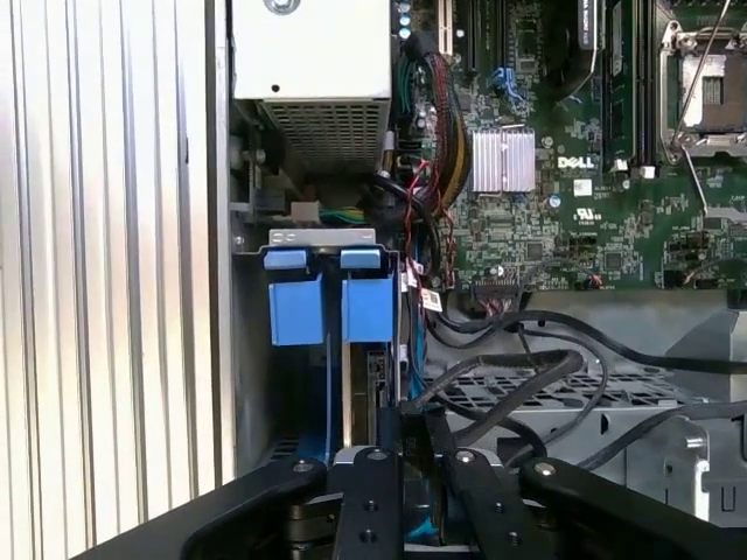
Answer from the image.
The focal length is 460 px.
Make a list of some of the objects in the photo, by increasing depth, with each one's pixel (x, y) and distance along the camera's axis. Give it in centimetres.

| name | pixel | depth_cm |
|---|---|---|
| blue plastic drive bracket | [273, 259] | 18.5 |
| blue plastic drive bracket | [350, 258] | 18.6 |
| blue plastic drive bracket | [295, 307] | 19.1 |
| blue plastic drive bracket | [369, 305] | 19.1 |
| black cable | [696, 412] | 21.8 |
| silver heatsink | [326, 137] | 22.7 |
| black cable | [537, 448] | 24.2 |
| black cable | [519, 457] | 24.5 |
| black cable | [391, 187] | 24.9 |
| black cable | [712, 365] | 25.9 |
| black RAM slot | [648, 46] | 31.8 |
| black RAM slot | [474, 26] | 32.0 |
| silver heatsink | [503, 160] | 32.0 |
| black RAM slot | [500, 21] | 32.2 |
| green motherboard | [640, 181] | 33.0 |
| corrugated metal panel | [107, 413] | 33.9 |

